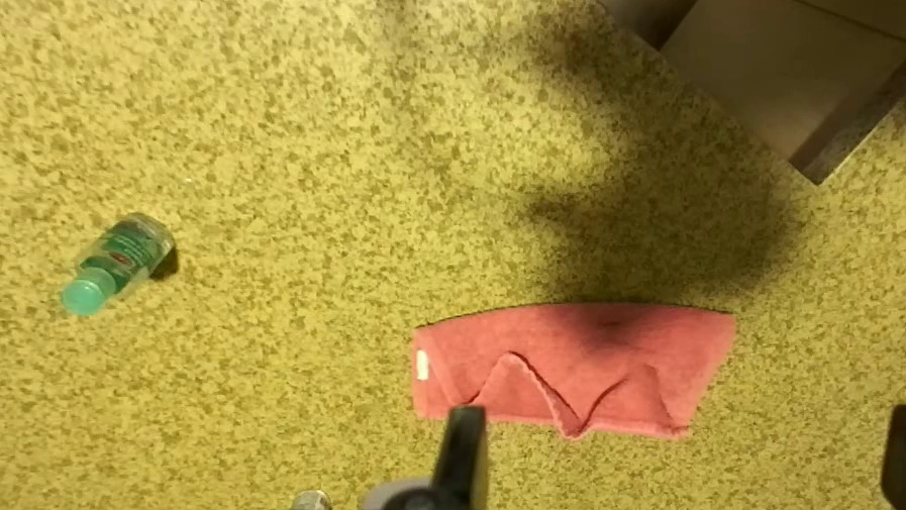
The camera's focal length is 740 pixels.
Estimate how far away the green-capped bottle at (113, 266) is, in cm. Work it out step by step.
Real size ~ 4.4 cm
Edges: (93, 244), (133, 288)
Size in the image = sqrt((133 - 93)**2 + (288 - 244)**2) = 59 px
Depth = focal length * real size / size in the image = 740 * 4.4 / 59 = 55.2 cm
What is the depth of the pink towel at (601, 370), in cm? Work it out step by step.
Real size ~ 26.0 cm
Edges: (415, 370), (715, 370)
Size in the image = 715 - 415 = 300 px
Depth = focal length * real size / size in the image = 740 * 26.0 / 300 = 64.1 cm
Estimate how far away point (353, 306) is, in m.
0.607
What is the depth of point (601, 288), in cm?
61.8
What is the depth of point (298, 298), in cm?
59.9
